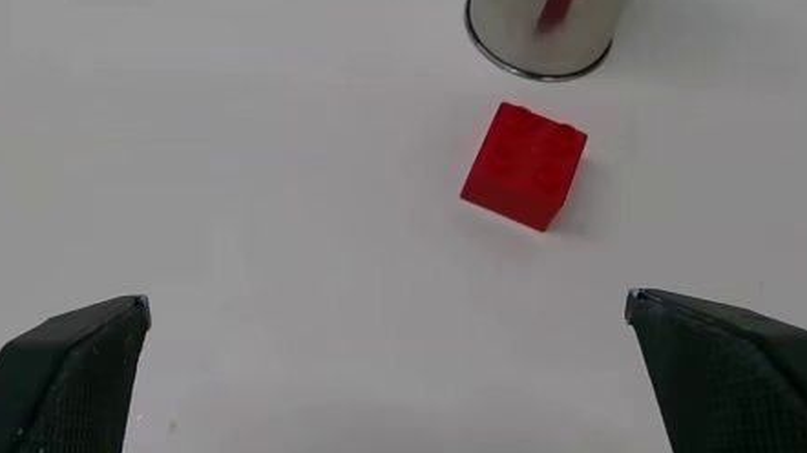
[request] Edge to edge, how wide is the small red block at pixel (532, 152)?
[reply] 31 millimetres
[request] Give me the depth of the small red block at pixel (532, 152).
[reply] 239 millimetres
